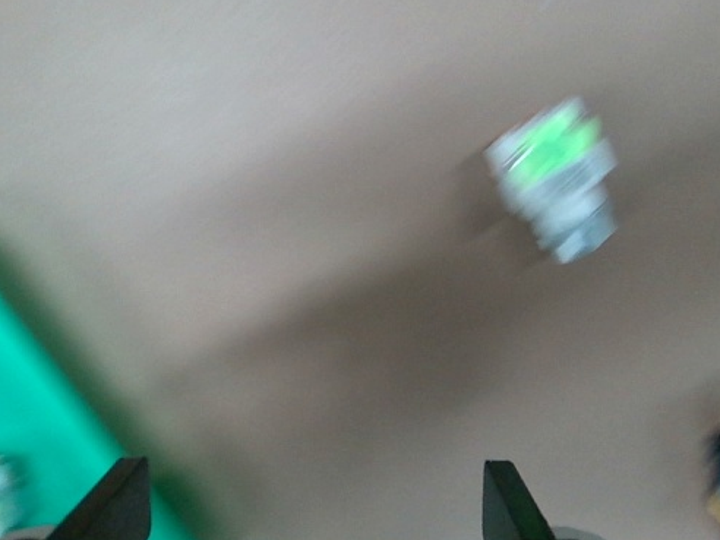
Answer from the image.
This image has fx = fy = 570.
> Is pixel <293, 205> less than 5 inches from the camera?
nope
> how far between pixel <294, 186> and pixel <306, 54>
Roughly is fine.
2 inches
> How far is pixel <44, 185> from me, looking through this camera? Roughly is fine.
10 inches
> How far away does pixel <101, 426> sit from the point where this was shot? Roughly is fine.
11 inches
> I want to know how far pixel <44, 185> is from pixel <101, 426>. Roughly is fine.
5 inches
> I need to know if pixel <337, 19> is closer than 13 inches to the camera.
yep
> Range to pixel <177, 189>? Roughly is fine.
10 inches
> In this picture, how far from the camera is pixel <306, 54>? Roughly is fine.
10 inches
